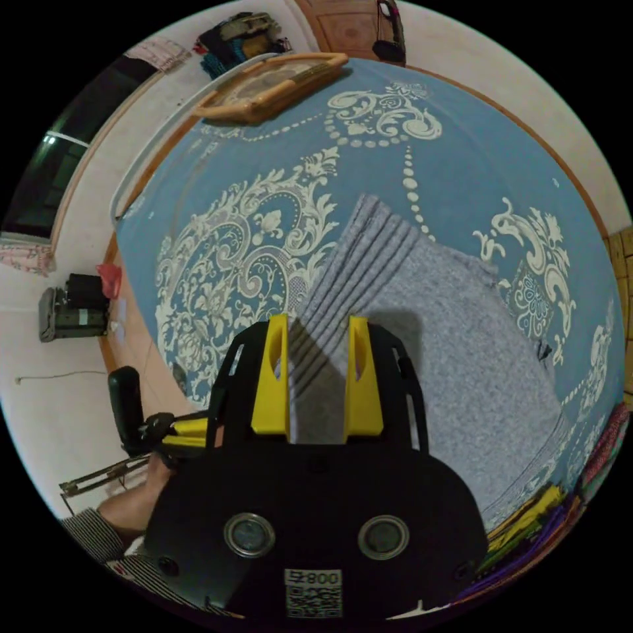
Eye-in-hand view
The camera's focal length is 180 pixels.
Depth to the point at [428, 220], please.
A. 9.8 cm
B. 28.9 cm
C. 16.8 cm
C.
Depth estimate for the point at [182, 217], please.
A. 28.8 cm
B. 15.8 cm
A.
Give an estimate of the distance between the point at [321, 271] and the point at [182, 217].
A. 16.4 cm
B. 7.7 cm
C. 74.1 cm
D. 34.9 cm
D.
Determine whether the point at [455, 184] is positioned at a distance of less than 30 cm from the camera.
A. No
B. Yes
B.
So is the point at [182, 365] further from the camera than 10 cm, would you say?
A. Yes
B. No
A.
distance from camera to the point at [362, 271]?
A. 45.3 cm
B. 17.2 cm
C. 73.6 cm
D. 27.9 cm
B.
